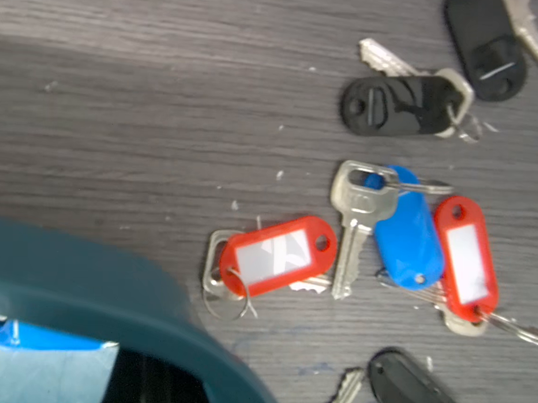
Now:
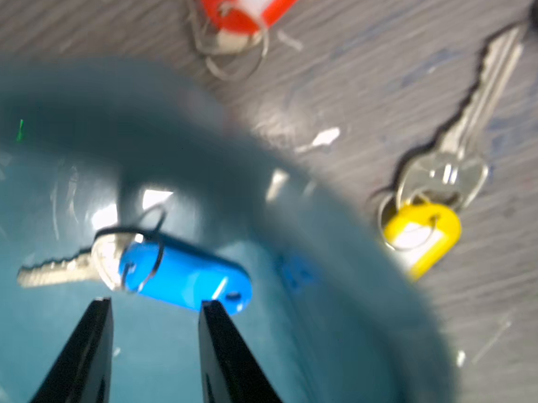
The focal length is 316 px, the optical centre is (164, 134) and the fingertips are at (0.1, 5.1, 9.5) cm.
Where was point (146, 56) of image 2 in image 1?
[169, 265]
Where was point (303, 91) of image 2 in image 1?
[246, 344]
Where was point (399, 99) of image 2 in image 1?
[295, 382]
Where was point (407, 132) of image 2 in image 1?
out of view
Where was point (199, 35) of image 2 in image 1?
[207, 274]
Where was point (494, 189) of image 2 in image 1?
out of view
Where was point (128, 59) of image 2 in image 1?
[157, 260]
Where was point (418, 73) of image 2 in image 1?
[309, 370]
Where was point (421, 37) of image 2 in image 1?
[317, 348]
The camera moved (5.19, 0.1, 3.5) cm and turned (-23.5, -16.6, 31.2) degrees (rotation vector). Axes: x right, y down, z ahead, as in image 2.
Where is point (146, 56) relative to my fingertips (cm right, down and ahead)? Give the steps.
In image 1: (169, 265)
Lens distortion: small
Corrected for the turn = (169, 265) rotated by (23.5, 16.6, -31.2) degrees = (291, 92)
Parallax in x = 291 − 146 = 145 px
Pixels from centre = 291 − 164 = 127 px
Depth = (focal length × move right − pixels from centre × move ahead) ÷ parallax = (316 × 5.19 − 127 × 3.5) ÷ 145 = (1640.04 − 444.5) ÷ 145 = 1195.54 ÷ 145 = 8.2 cm
Right of the camera = (x − centre x) × depth ÷ focal length = (146 − 164) × 8.2 ÷ 316 = -0.5 cm
Down from the camera = (y − centre y) × depth ÷ focal length = (56 − 134) × 8.2 ÷ 316 = -2.0 cm
From the fingertips = (right, down, depth) − fingertips = (-0.5, -2.0, 8.2) − (0.1, 5.1, 9.5) = (-0.6, -7.1, -1.3) cm
Between the fingers? no
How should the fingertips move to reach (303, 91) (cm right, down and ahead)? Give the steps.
In image 1: (246, 344)
Lens distortion: small
Corrected for the turn = (246, 344) rotated by (23.5, 16.6, -31.2) degrees = (401, 119)
Parallax in x = 401 − 303 = 98 px
Pixels from centre = 401 − 164 = 237 px
Depth = (focal length × move right − pixels from centre × move ahead) ÷ parallax = (316 × 5.19 − 237 × 3.5) ÷ 98 = (1640.04 − 829.5) ÷ 98 = 810.54 ÷ 98 = 8.3 cm
Right of the camera = (x − centre x) × depth ÷ focal length = (303 − 164) × 8.3 ÷ 316 = 3.7 cm
Down from the camera = (y − centre y) × depth ÷ focal length = (91 − 134) × 8.3 ÷ 316 = -1.1 cm
From the fingertips = (right, down, depth) − fingertips = (3.7, -1.1, 8.3) − (0.1, 5.1, 9.5) = (3.6, -6.2, -1.2) cm
Between the fingers? no
